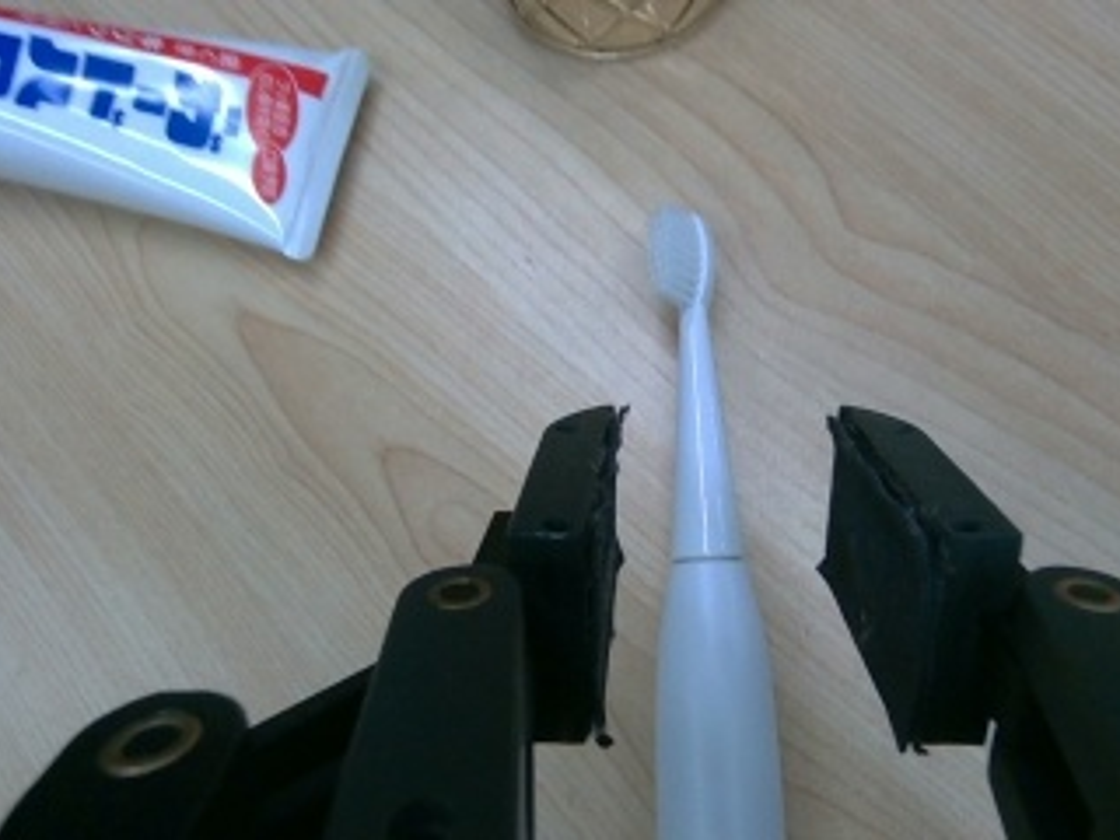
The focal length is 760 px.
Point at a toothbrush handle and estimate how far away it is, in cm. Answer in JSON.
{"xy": [719, 803], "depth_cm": 14.4}
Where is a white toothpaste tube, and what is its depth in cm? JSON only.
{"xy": [183, 131], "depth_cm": 18.6}
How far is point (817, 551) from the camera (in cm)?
17.0
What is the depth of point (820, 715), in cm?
16.2
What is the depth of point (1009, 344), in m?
0.178
